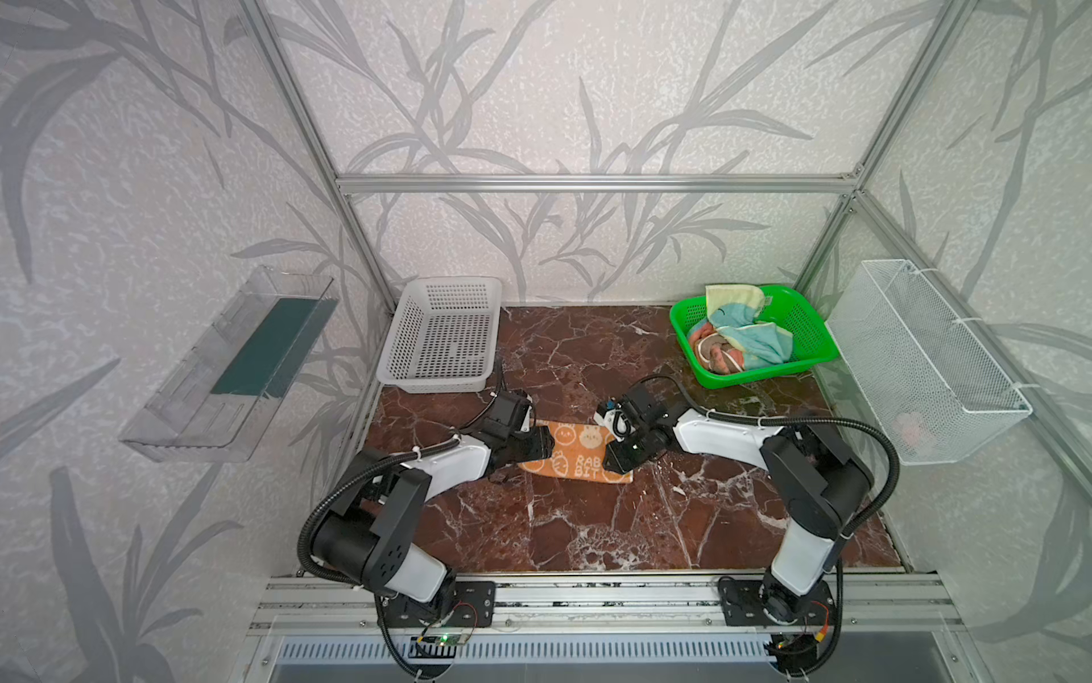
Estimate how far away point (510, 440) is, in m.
0.771
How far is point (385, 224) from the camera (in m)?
1.069
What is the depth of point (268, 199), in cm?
78.8
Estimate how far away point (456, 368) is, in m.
1.092
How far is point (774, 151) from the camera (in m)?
0.937
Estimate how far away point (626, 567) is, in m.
0.795
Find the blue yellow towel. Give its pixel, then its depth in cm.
(733, 310), 113.8 cm
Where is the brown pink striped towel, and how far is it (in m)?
(719, 352), 1.039 m
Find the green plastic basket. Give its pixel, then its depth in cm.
(812, 344), 109.5 cm
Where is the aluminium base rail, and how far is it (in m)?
(836, 616), 0.738 m
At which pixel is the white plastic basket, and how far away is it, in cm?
(442, 337), 115.6 cm
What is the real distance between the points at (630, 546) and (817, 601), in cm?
33.0
